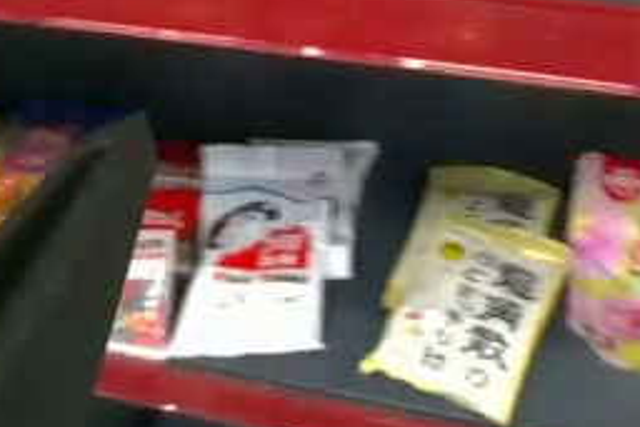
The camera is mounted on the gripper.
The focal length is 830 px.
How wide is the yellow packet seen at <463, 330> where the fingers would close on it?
4.6 inches.
